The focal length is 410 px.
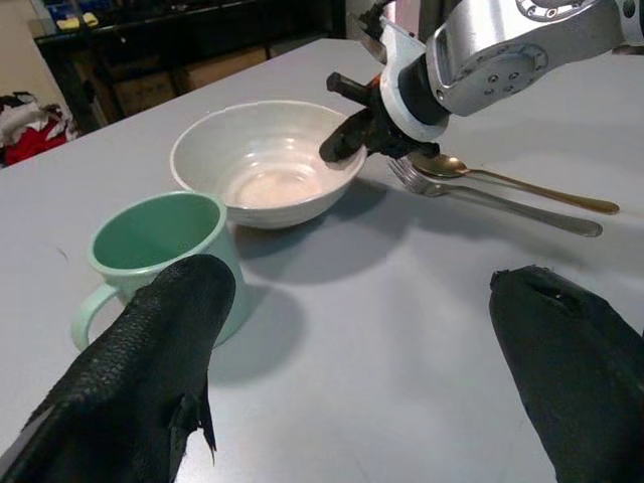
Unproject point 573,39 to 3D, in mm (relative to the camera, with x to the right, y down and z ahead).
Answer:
(136, -110, 222)

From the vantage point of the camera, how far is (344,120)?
0.365 meters

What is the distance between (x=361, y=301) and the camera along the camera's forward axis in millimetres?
296

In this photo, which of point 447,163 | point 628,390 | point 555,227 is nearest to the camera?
point 628,390

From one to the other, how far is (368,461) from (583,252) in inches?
8.91

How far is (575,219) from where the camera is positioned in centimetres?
33.9

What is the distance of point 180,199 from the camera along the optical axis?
29.4 centimetres

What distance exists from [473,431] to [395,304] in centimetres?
9.7

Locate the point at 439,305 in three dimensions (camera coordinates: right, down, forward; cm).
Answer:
(8.0, 4.5, 28.6)

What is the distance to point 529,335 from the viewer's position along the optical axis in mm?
83

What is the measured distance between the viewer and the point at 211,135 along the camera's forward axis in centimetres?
39.9

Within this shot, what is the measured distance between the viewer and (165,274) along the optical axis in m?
0.081

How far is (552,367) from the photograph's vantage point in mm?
76

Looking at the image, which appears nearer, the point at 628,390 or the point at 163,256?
the point at 628,390

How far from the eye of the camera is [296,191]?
39.8cm

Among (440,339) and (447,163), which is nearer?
(440,339)

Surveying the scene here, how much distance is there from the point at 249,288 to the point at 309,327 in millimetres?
63

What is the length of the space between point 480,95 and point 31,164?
21.59 inches

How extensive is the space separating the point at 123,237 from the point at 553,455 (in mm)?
271

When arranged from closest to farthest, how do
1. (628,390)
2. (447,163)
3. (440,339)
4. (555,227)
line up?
(628,390) → (440,339) → (555,227) → (447,163)

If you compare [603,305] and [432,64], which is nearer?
[603,305]

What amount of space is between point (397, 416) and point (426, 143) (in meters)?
0.213

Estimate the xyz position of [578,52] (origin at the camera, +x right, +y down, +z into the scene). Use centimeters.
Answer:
(14.3, -10.6, 22.9)
